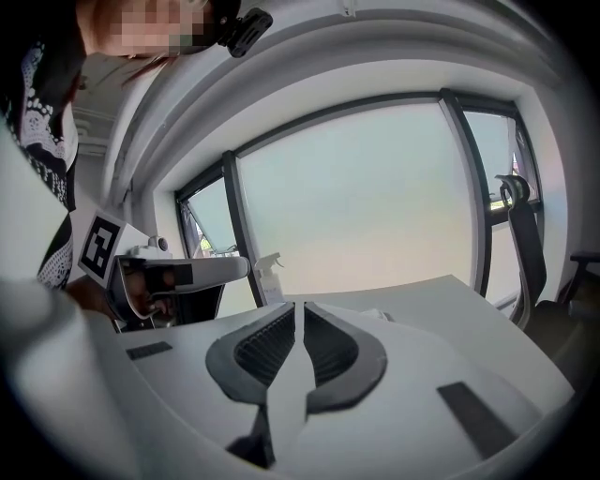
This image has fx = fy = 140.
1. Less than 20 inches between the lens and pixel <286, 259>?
no
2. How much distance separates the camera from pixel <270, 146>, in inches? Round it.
38
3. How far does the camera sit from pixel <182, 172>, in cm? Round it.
99
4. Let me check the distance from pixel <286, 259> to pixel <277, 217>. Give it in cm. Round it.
32
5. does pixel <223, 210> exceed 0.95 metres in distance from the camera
yes
